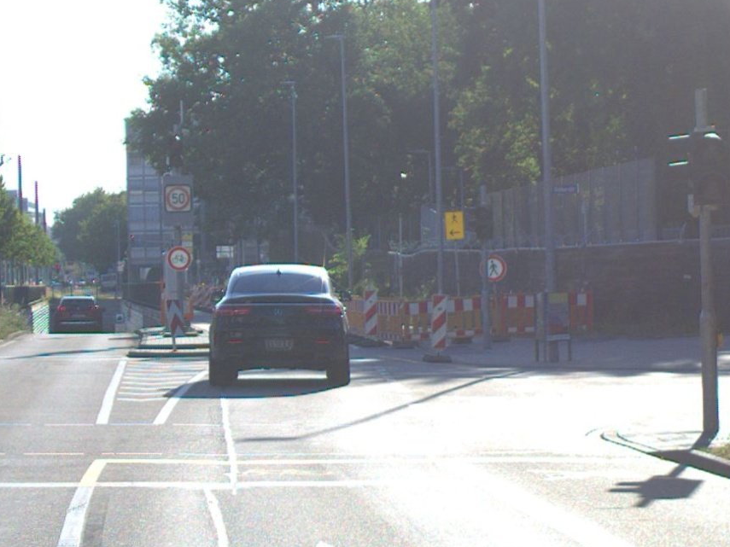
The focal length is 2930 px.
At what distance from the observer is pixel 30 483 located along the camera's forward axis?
22093 millimetres

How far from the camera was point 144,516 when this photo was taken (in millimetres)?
19175

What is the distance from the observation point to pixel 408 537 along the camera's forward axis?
58.5 feet

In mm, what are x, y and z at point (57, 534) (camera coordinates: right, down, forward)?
(-1873, 1582, 17797)

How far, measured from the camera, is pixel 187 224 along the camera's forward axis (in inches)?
2814

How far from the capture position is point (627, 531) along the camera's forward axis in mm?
17968

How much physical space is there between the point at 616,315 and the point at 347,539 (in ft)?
161

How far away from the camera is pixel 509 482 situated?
22.4 metres

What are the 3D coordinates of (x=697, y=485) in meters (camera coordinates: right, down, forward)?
(2.53, 1.61, 22.31)

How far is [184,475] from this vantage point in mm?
23360

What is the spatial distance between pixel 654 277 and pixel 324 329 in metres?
26.6

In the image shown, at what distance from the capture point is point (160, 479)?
23.0 m

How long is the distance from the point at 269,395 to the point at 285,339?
3.13 m

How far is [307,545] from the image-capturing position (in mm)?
17066

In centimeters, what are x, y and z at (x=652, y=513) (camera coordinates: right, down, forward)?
(191, 158, 1948)
